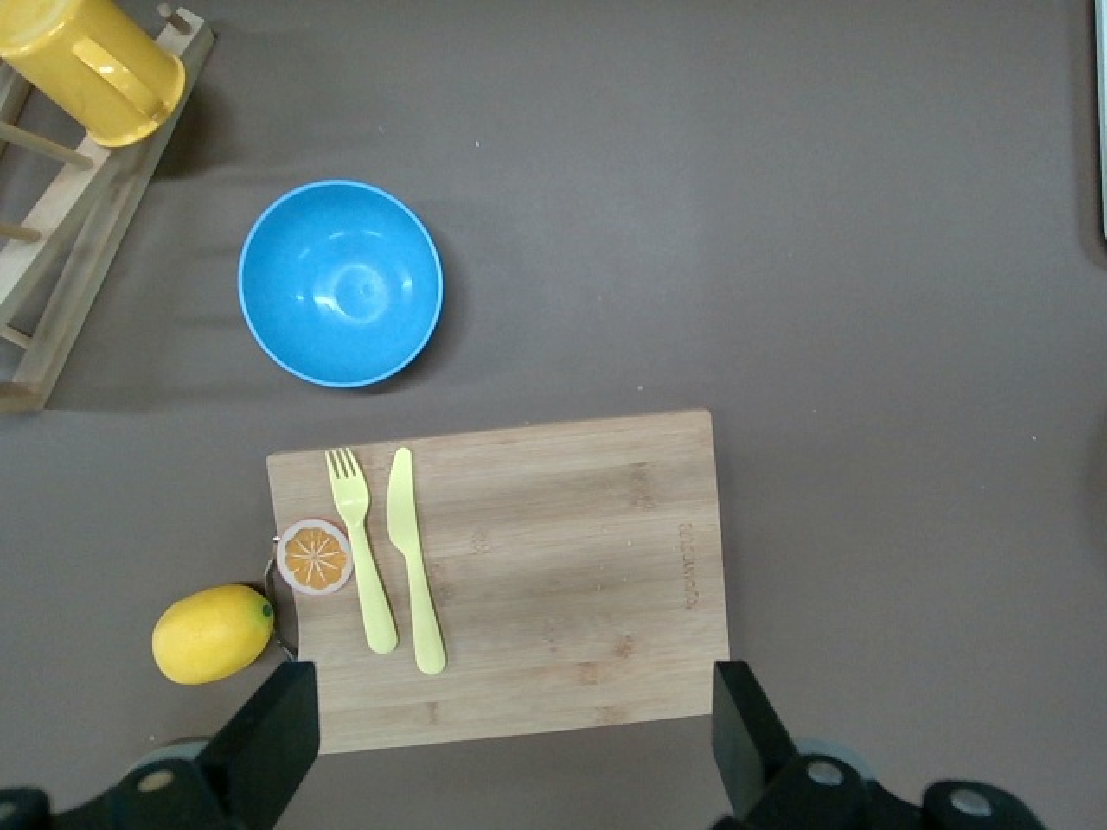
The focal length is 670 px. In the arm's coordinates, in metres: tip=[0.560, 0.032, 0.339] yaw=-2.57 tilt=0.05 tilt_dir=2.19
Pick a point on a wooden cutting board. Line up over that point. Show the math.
Wooden cutting board: at (575, 549)
Spot straight below the gripper: (544, 446)
Gap right in the picture ≈ 0.020 m
Gap up in the picture ≈ -0.077 m
Picture right, in the arm's axes = (cos(yaw), sin(yaw)) = (cos(-2.57), sin(-2.57)) = (-0.841, -0.541)
Picture up, in the arm's axes = (-sin(yaw), cos(yaw)) = (0.541, -0.841)
Move = gap right * picture right + gap up * picture up = 0.020 * (-0.841, -0.541) + (-0.077) * (0.541, -0.841) = (-0.058, 0.054) m
Goal = tip + move = (0.560, 0.032) + (-0.058, 0.054) = (0.502, 0.086) m
Distance to move = sqrt((-0.058)^2 + 0.054^2) = 0.079 m
Lined up before the move (within 0.02 m)? 0.079 >= 0.02, so no
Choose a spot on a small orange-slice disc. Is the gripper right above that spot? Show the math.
Small orange-slice disc: at (313, 549)
Spot straight below the gripper: (544, 446)
Gap right in the picture ≈ -0.172 m
Gap up in the picture ≈ -0.072 m
Picture right, in the arm's axes = (cos(yaw), sin(yaw)) = (cos(-2.57), sin(-2.57)) = (-0.841, -0.541)
Picture up, in the arm's axes = (-sin(yaw), cos(yaw)) = (0.541, -0.841)
Move = gap right * picture right + gap up * picture up = -0.172 * (-0.841, -0.541) + (-0.072) * (0.541, -0.841) = (0.106, 0.154) m
Goal = tip + move = (0.560, 0.032) + (0.106, 0.154) = (0.666, 0.186) m
Distance to move = sqrt(0.106^2 + 0.154^2) = 0.187 m
Lined up (within 0.02 m)? 0.187 >= 0.02, so no
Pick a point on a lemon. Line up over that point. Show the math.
Lemon: at (213, 632)
Spot straight below the gripper: (544, 446)
Gap right in the picture ≈ -0.231 m
Gap up in the picture ≈ -0.118 m
Picture right, in the arm's axes = (cos(yaw), sin(yaw)) = (cos(-2.57), sin(-2.57)) = (-0.841, -0.541)
Picture up, in the arm's axes = (-sin(yaw), cos(yaw)) = (0.541, -0.841)
Move = gap right * picture right + gap up * picture up = -0.231 * (-0.841, -0.541) + (-0.118) * (0.541, -0.841) = (0.130, 0.224) m
Goal = tip + move = (0.560, 0.032) + (0.130, 0.224) = (0.690, 0.256) m
Distance to move = sqrt(0.130^2 + 0.224^2) = 0.259 m
Lined up before the move (within 0.02 m)? 0.259 >= 0.02, so no
